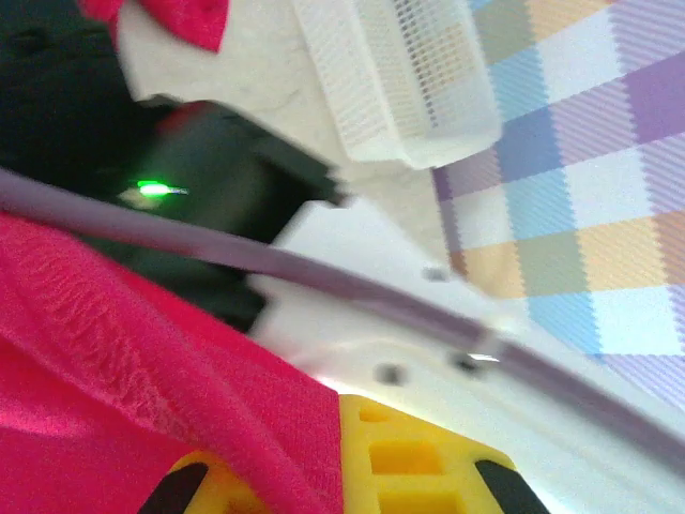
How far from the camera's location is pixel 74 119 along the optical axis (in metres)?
0.124

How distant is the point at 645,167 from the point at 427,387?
0.560 metres

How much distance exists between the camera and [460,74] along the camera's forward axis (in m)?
0.601

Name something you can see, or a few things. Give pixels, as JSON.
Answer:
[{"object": "red cloth", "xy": [127, 364]}]

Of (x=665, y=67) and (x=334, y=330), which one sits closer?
(x=334, y=330)

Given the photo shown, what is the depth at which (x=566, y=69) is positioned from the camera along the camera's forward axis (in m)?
0.555

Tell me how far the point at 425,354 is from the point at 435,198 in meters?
0.561

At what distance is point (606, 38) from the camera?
519mm

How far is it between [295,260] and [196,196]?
0.111 ft

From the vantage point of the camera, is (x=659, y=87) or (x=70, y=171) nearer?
(x=70, y=171)

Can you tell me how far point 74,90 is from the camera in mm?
120

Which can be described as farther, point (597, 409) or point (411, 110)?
point (411, 110)

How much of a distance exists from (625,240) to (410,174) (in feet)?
0.956

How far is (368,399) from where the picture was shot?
85mm

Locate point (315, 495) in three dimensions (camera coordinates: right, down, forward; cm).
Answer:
(-0.3, 3.2, 5.6)

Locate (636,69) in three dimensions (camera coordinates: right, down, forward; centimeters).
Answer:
(36.3, -22.9, 50.3)

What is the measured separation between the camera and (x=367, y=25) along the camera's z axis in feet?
1.910

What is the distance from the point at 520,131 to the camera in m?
0.608
